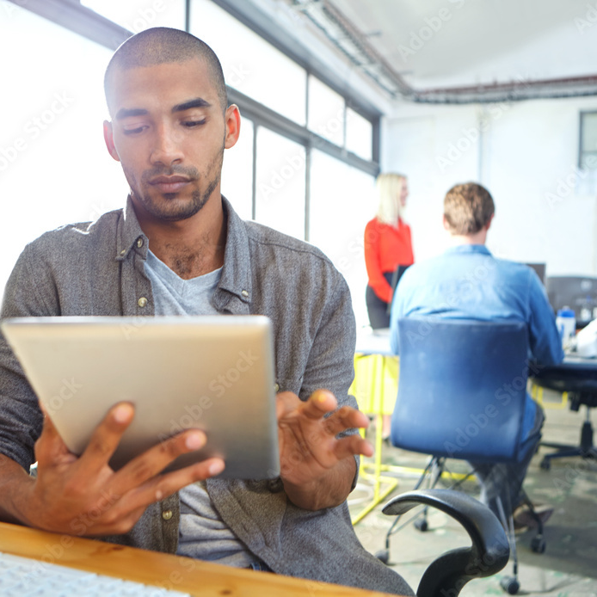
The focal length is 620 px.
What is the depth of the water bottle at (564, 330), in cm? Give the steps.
Opposite edges: (561, 308), (567, 348)
True size ≈ 22.4 cm
Size in pixels = √((567 − 561)² + (348 − 308)²) = 40 px
Depth = focal length × true size ÷ size in pixels = 620 × 22.4 ÷ 40 = 347.2 cm
